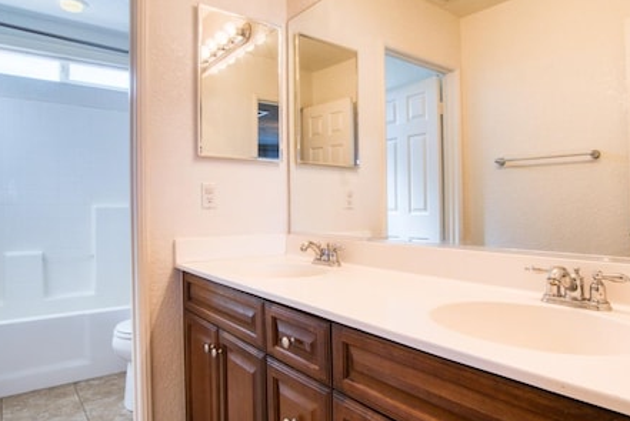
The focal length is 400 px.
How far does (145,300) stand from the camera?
5.60 feet

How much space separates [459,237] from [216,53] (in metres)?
1.35

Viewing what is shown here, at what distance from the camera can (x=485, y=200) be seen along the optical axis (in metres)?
1.23

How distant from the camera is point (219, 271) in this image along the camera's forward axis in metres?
1.54

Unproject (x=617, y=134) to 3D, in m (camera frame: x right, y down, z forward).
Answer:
(0.76, -0.19, 0.95)

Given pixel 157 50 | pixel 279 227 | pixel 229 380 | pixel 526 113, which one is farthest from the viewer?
pixel 279 227

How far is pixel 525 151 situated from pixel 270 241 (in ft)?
4.06

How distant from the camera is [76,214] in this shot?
3.17m

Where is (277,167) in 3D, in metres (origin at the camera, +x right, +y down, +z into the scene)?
(-0.18, -0.22, 2.03)

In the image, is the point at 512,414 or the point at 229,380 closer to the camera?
the point at 512,414

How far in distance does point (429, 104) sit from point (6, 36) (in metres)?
2.97

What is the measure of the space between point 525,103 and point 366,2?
882 millimetres

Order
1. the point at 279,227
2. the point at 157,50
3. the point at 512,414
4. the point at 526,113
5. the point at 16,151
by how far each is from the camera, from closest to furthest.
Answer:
the point at 512,414, the point at 526,113, the point at 157,50, the point at 279,227, the point at 16,151

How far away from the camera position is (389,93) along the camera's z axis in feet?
5.16

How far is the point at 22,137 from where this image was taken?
299 cm

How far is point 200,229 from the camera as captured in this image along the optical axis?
5.97 feet

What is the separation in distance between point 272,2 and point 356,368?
72.3 inches

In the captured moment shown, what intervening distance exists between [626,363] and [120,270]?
3.35 metres

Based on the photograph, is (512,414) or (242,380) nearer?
(512,414)

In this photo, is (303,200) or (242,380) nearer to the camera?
(242,380)

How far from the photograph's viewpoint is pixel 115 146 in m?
3.29

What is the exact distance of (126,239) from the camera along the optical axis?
3295mm

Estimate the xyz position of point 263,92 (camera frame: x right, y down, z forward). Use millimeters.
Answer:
(-245, -585, 1993)
